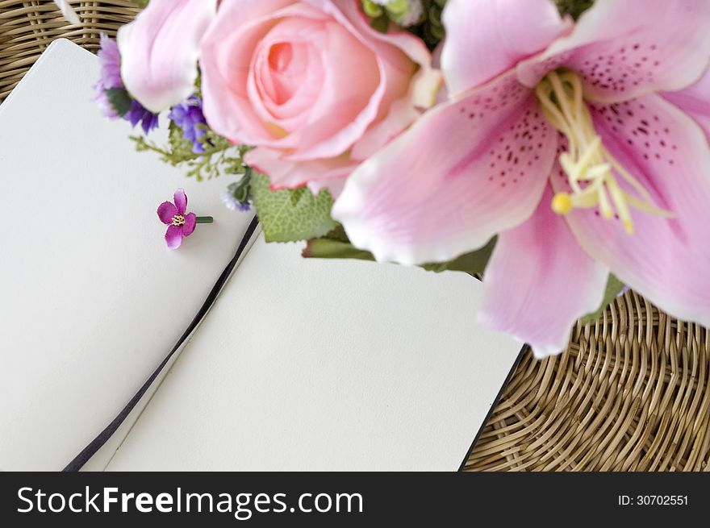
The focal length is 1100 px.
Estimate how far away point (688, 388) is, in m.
0.495
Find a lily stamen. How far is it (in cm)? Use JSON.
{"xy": [588, 156], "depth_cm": 25.5}
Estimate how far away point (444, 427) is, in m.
0.476
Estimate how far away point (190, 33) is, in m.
0.284
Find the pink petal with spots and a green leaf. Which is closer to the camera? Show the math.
Pink petal with spots: at (452, 177), depth ≈ 27.4 cm
Green leaf: at (349, 251), depth ≈ 33.6 cm
Comparison: 27.4 < 33.6
Answer: pink petal with spots
